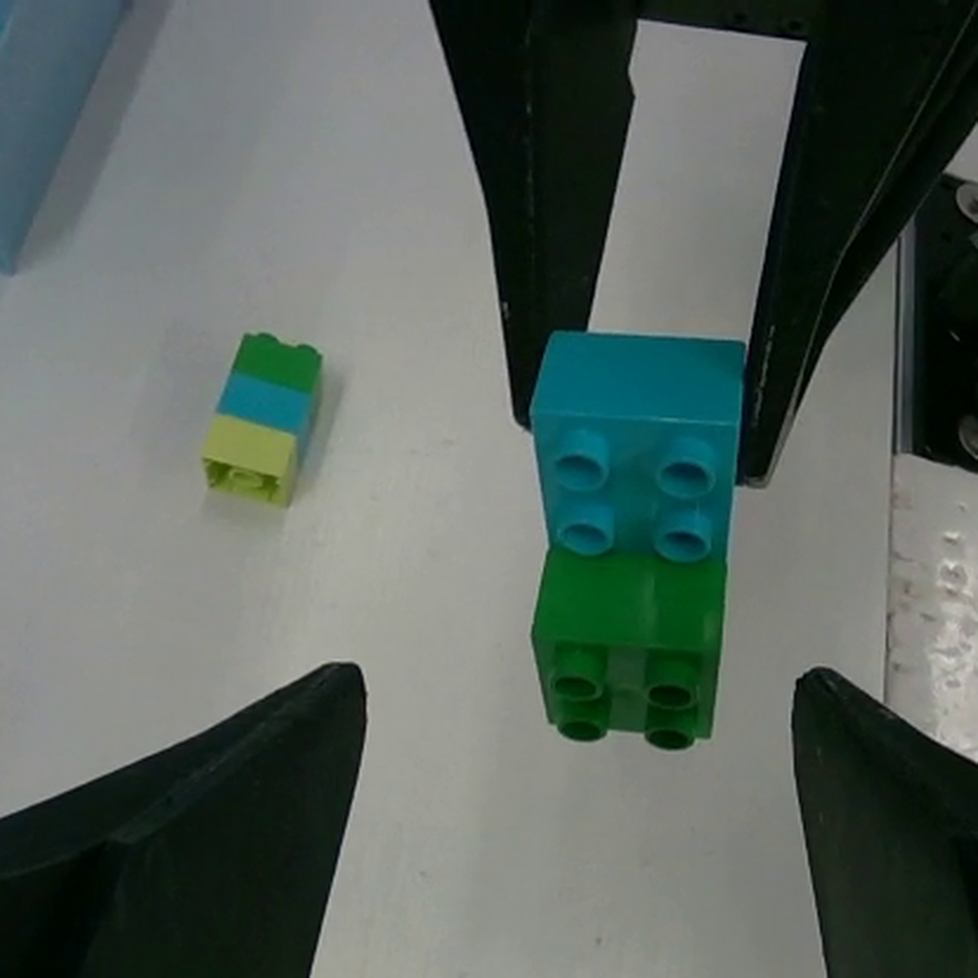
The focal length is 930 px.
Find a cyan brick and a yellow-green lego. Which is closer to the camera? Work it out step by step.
Cyan brick: at (631, 414), depth ≈ 13.5 cm
Yellow-green lego: at (249, 459), depth ≈ 35.1 cm
Comparison: 13.5 < 35.1
Closer: cyan brick
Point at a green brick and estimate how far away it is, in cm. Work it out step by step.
Location: (627, 636)
Opposite edges: (531, 642), (720, 656)
Apparent span = √((720 − 531)² + (656 − 642)²) = 190 px
Real span ≈ 3.0 cm
Depth = focal length × real span ÷ apparent span = 930 × 3.0 ÷ 190 = 14.7 cm
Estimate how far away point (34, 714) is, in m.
0.328
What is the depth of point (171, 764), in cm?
10.0
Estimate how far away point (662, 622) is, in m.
0.146
